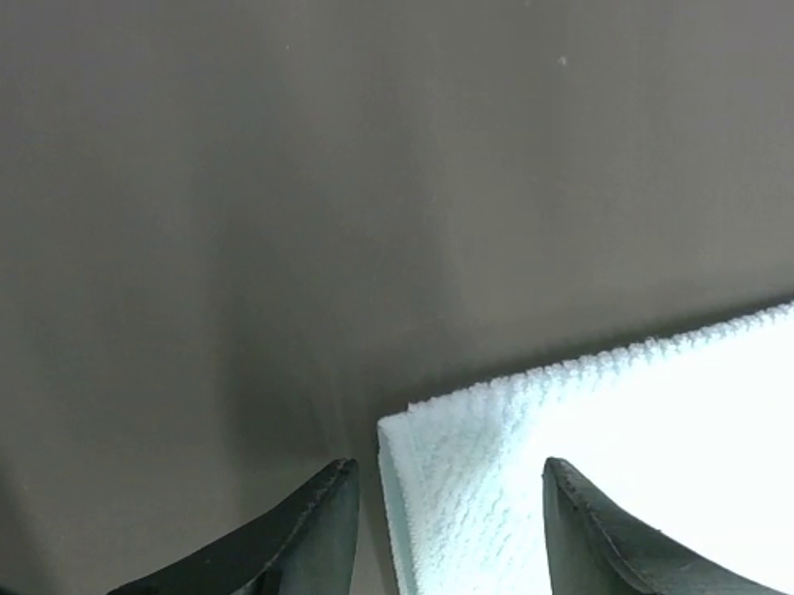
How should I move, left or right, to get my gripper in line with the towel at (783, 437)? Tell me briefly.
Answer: The towel at (783, 437) is positioned to the gripper's right.
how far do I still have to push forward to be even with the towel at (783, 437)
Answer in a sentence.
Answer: Ignoring sideways offset, the towel at (783, 437) is ahead of the fingertips along the gripper's pointing direction by 1.8 in.
